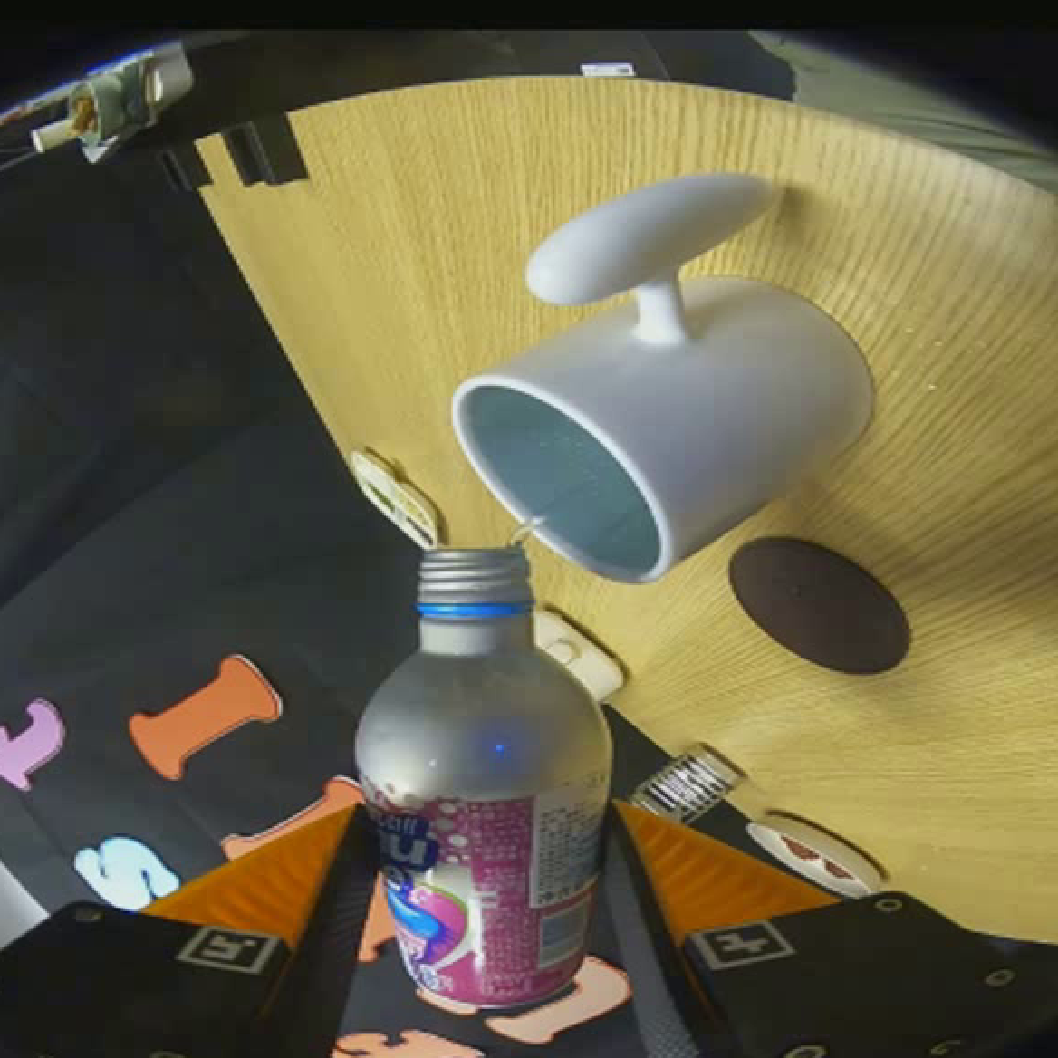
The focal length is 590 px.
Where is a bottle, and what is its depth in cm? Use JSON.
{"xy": [480, 727], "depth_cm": 11.6}
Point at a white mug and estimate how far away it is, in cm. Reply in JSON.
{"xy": [691, 383], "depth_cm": 9.2}
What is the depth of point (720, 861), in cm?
10.5
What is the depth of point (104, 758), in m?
0.745
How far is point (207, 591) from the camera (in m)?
0.793
